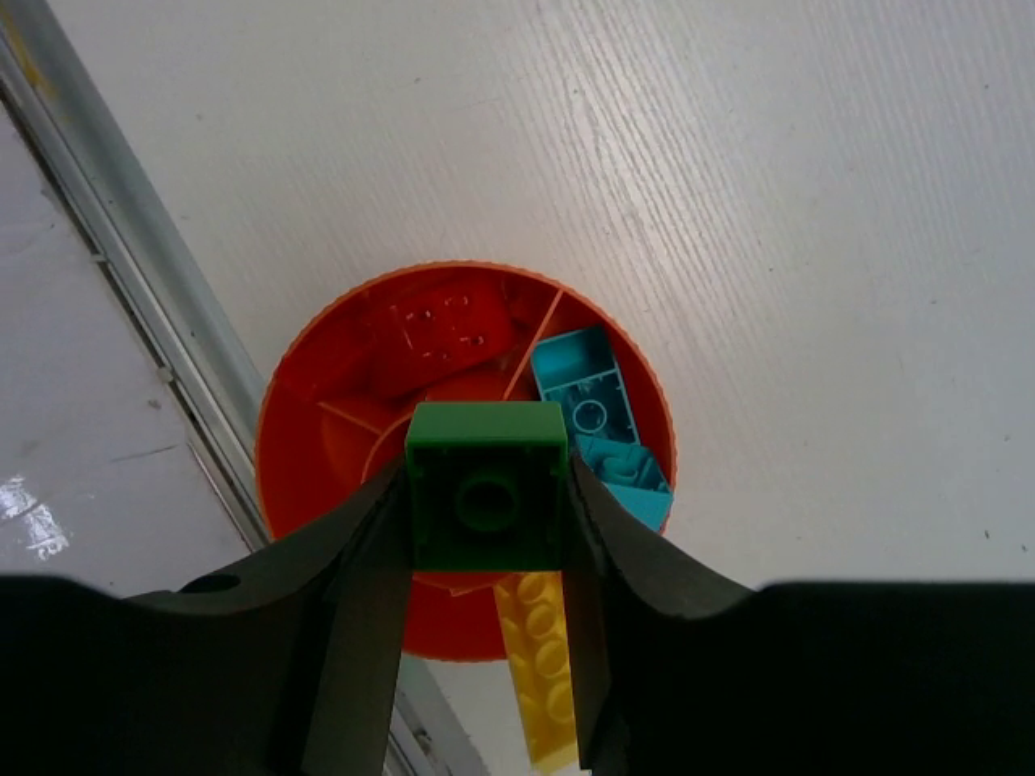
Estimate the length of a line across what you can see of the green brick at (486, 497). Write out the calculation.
Real span ≈ 3.6 cm
Endpoints: (486, 403), (486, 569)
Span in the image = 569 - 403 = 166 px
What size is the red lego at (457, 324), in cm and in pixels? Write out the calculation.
Real span ≈ 5.2 cm
Endpoints: (374, 358), (505, 306)
Span in the image = √((505 - 374)² + (358 - 306)²) = 141 px
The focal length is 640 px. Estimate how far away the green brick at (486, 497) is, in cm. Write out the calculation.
Depth = focal length × real span / span in the image = 640 × 3.6 / 166 = 13.9 cm
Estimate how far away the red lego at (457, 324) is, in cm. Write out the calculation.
Depth = focal length × real span / span in the image = 640 × 5.2 / 141 = 23.6 cm
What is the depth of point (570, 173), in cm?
29.3
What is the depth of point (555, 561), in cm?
13.5
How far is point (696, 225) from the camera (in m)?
0.30
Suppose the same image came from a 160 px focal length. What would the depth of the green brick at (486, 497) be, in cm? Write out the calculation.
Depth = focal length × real span / span in the image = 160 × 3.6 / 166 = 3.5 cm
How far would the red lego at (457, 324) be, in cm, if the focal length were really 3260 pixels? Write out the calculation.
Depth = focal length × real span / span in the image = 3260 × 5.2 / 141 = 120.2 cm
